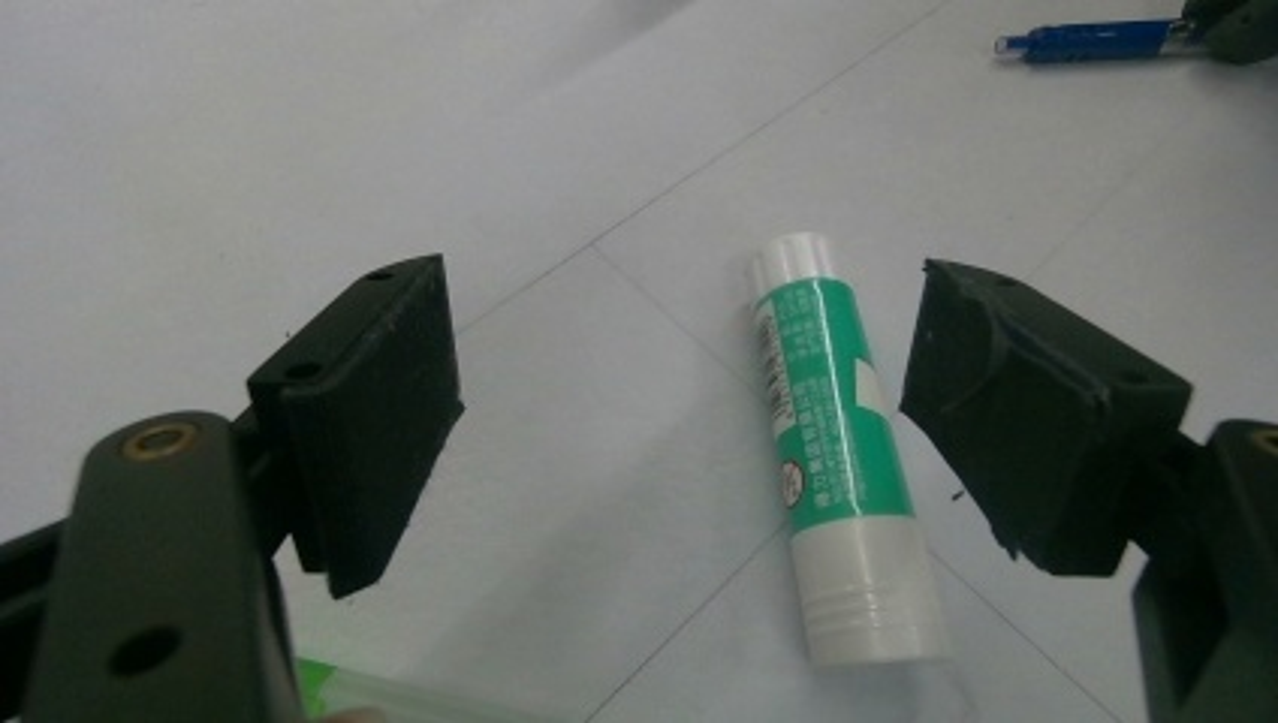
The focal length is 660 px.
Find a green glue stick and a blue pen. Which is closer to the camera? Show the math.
Green glue stick: pixel (857, 549), depth ≈ 12.2 cm
Blue pen: pixel (1137, 37), depth ≈ 22.2 cm
Depths: 12.2 < 22.2
Closer: green glue stick
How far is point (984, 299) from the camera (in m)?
0.09
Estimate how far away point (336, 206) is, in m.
0.20
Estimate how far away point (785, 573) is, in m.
0.14
